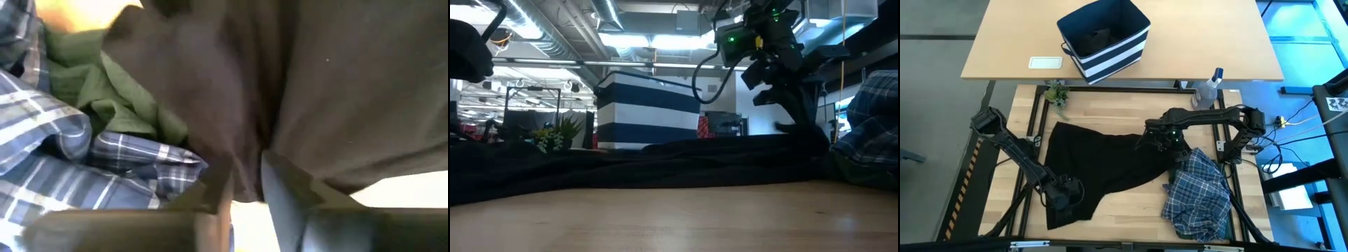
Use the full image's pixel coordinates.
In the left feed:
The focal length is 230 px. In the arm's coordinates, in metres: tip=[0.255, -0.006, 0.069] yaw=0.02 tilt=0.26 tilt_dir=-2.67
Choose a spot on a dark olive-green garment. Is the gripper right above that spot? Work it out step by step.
Dark olive-green garment: at (120, 105)
Going straight down, the gripper lands at: (260, 109)
Offset right in the picture ≈ -0.093 m
Offset up in the picture ≈ 0.010 m
Picture right, in the arm's axes = (cos(yaw), sin(yaw)) = (cos(0.02), sin(0.02)) = (1.000, 0.020)
Picture up, in the arm's axes = (-sin(yaw), cos(yaw)) = (-0.020, 1.000)
Move = offset right * picture right + offset up * picture up = -0.093 * (1.000, 0.020) + 0.010 * (-0.020, 1.000) = (-0.093, 0.008) m
New position = tip + move = (0.255, -0.006) + (-0.093, 0.008) = (0.162, 0.002) m
Length of the move = sqrt((-0.093)^2 + 0.008^2) = 0.093 m
Lined up (within 0.02 m)? 0.093 >= 0.02, so no
